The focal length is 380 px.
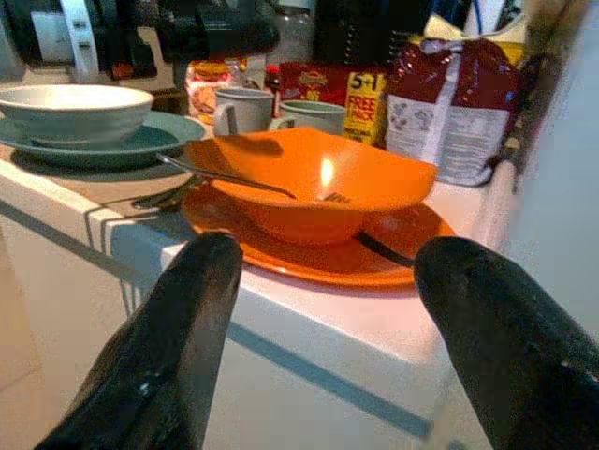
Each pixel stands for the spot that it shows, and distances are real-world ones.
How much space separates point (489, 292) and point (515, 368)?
1.4cm

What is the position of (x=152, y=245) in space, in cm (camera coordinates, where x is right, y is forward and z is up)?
(-10.9, 27.9, -1.7)

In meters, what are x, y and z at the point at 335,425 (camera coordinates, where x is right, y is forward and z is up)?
(0.023, 0.245, -0.131)

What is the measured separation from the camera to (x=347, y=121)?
529mm

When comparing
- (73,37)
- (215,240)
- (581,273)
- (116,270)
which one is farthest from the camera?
(116,270)

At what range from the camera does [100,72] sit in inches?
8.47

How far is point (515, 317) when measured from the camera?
2.60 inches

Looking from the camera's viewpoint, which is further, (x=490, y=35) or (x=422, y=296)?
(x=490, y=35)

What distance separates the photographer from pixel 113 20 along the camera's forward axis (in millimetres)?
207

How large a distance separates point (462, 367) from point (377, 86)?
470mm

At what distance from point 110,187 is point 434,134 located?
36.4 centimetres

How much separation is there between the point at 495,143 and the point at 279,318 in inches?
13.32

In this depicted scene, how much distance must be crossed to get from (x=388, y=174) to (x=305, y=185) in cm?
7.9

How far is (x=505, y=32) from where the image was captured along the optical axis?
54.5 cm

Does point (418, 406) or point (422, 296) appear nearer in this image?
point (422, 296)

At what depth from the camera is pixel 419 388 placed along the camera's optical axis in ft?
0.633

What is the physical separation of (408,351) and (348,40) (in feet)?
2.018

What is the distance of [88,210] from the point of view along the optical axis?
32.2 centimetres

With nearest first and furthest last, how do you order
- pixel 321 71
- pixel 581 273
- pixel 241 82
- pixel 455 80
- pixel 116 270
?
pixel 581 273 → pixel 116 270 → pixel 455 80 → pixel 321 71 → pixel 241 82

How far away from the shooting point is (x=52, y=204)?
0.340m

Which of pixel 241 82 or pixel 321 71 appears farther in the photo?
pixel 241 82

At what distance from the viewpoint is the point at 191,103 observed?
2.148ft

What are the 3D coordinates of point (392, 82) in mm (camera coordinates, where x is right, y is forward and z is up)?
(118, 479, 177)
